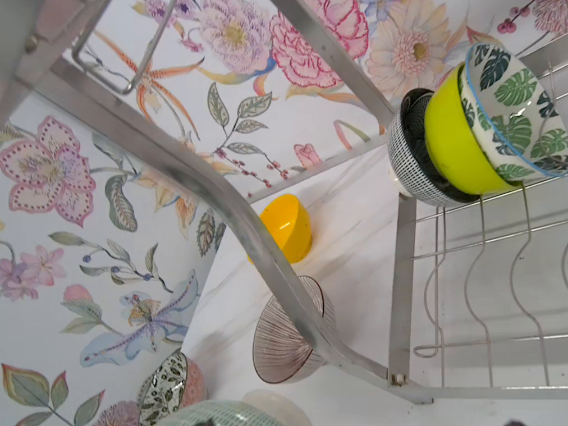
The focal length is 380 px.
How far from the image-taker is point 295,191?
69.1 cm

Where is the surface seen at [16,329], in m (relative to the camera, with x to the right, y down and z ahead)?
(-0.401, 0.171, 0.661)

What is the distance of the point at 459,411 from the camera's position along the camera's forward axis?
286mm

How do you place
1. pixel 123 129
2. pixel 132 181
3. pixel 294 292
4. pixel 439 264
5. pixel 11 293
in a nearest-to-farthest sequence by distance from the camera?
1. pixel 123 129
2. pixel 294 292
3. pixel 439 264
4. pixel 11 293
5. pixel 132 181

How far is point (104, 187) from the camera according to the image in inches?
30.91

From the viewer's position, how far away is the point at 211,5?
0.539 metres

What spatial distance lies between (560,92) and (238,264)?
55.9cm

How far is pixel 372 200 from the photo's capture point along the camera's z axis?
0.511 meters

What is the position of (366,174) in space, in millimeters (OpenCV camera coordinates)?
(125, -54, 551)

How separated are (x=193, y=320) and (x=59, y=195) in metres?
0.304

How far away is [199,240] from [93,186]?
21.7 cm

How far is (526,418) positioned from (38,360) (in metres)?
0.701

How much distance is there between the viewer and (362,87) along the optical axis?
0.387 meters

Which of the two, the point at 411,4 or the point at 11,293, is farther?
the point at 11,293

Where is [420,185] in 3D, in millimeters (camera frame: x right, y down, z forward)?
(117, -22, 307)

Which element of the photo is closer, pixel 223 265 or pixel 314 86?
pixel 314 86

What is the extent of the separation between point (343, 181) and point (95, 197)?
47.1 cm

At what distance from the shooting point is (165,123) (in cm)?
76.5

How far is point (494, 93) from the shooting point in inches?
12.74

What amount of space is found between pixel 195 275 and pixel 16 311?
291 mm

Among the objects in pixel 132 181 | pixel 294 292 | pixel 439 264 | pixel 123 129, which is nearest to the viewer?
pixel 123 129

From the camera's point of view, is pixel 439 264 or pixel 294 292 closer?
pixel 294 292

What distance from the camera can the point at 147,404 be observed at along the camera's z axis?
2.011ft
